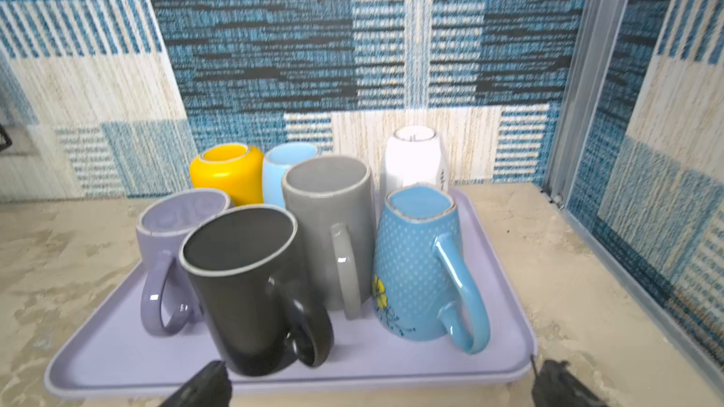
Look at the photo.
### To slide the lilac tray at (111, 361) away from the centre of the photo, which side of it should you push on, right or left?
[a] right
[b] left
[a] right

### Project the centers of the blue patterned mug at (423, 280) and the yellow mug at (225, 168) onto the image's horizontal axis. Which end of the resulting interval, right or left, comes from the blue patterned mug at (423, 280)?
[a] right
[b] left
[a] right

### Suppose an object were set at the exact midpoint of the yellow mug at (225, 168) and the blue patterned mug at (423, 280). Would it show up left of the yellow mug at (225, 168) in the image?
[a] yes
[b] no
[b] no

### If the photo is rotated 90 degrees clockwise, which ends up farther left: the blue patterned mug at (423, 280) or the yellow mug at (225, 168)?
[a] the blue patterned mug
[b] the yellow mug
[a] the blue patterned mug

